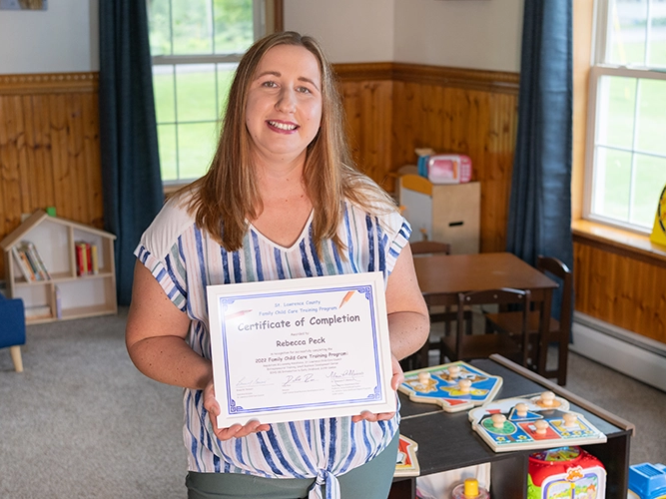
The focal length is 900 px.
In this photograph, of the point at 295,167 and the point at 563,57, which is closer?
the point at 295,167

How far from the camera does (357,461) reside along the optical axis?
66.9 inches

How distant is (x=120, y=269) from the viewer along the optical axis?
613 cm

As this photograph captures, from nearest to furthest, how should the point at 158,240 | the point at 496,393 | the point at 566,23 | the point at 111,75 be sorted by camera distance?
the point at 158,240
the point at 496,393
the point at 566,23
the point at 111,75

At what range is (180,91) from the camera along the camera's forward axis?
6355mm

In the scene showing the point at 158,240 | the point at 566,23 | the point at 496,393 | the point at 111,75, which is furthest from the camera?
the point at 111,75

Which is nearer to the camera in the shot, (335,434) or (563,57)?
(335,434)

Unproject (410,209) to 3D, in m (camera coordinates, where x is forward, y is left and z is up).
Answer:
(5.96, -0.52, 0.27)

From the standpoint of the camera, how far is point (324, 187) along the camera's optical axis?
5.58 ft

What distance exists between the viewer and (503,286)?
14.1 ft

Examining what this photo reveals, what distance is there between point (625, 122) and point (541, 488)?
300cm

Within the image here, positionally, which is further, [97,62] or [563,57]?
[97,62]

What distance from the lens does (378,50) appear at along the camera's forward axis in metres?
6.75

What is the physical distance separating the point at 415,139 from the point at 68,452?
358 cm

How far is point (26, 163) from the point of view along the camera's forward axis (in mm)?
5927

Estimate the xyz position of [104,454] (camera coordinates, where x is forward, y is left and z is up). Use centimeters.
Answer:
(398, 101, -90)

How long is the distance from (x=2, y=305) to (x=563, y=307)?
2.88m

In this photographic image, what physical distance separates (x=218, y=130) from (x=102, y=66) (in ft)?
14.2

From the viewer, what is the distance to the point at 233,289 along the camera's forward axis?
5.29 ft

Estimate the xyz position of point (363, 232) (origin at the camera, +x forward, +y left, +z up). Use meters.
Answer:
(1.73, -0.06, 0.03)

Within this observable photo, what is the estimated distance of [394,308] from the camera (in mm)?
1798

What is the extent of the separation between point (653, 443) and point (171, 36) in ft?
13.6

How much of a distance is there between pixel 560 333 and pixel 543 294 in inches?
11.1
